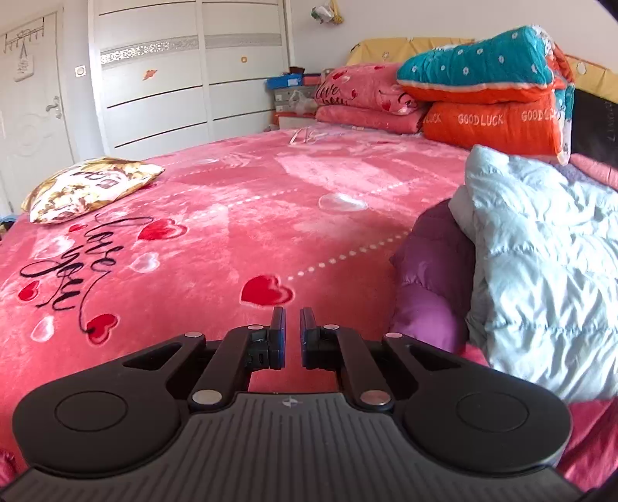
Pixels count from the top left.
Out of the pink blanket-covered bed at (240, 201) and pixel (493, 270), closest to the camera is pixel (493, 270).
